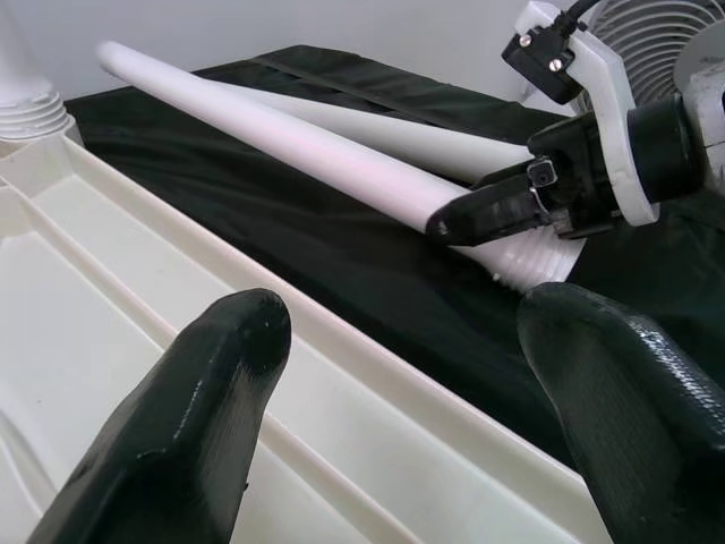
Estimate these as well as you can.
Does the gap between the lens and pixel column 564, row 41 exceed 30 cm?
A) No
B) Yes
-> A)
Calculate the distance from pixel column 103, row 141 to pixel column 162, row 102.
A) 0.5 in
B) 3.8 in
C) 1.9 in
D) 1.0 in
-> B)
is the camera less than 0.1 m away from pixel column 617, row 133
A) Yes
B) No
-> B)
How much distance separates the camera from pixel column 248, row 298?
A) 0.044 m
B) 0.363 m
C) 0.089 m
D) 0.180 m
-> C)
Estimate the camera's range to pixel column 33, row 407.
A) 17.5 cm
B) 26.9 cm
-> A)
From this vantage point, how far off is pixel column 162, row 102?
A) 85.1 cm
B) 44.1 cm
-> B)
